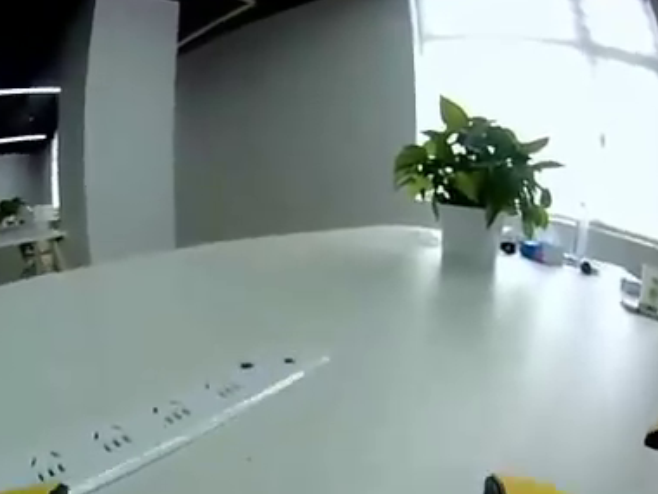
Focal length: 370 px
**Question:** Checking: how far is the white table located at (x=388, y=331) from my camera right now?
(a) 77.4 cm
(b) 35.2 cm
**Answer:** (b)

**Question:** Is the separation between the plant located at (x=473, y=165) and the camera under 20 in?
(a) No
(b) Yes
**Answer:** (a)

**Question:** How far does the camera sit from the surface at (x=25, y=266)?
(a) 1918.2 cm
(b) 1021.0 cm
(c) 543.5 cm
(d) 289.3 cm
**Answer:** (d)

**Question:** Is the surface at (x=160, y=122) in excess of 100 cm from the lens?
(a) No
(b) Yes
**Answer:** (b)

